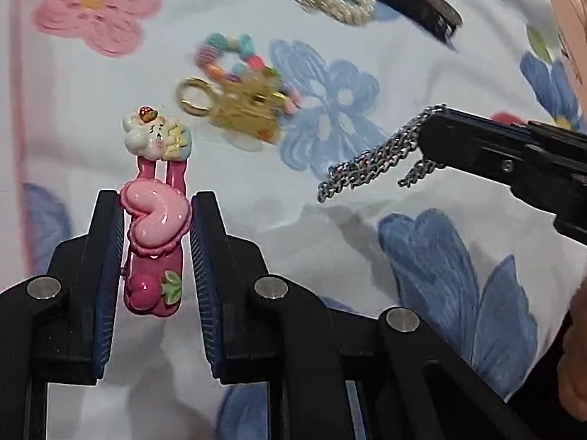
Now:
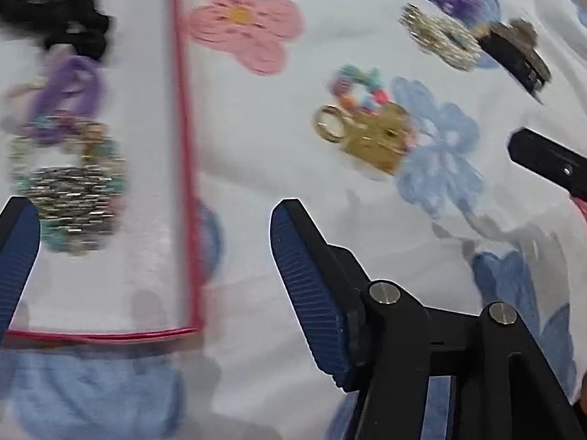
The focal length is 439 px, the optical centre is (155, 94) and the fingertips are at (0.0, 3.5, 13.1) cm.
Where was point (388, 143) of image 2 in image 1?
[255, 109]
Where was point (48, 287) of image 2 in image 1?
out of view
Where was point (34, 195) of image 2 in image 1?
out of view
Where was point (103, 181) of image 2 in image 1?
out of view
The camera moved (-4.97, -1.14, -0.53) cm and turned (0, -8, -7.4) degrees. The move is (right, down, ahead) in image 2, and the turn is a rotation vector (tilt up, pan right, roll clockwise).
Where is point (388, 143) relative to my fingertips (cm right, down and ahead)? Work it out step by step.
In image 1: (255, 109)
Lens distortion: too large to triangulate
Estimated depth ≈ 24.8 cm
Right of the camera ≈ 14.7 cm
Down from the camera ≈ 3.1 cm
Offset = (right, down, depth) - fingertips = (14.7, 3.1, 24.8) - (0.0, 3.5, 13.1) = (14.7, -0.4, 11.7) cm
If I closed now, would that point be between the fingertips? no
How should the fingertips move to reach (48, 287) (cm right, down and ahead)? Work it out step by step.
In image 1: out of view, so can't triangulate
Estimated depth ≈ 17.3 cm
Right of the camera ≈ -4.6 cm
Down from the camera ≈ 8.3 cm
Offset = (right, down, depth) - fingertips = (-4.6, 8.3, 17.3) - (0.0, 3.5, 13.1) = (-4.6, 4.8, 4.2) cm
If I closed now, would that point be between the fingertips? no
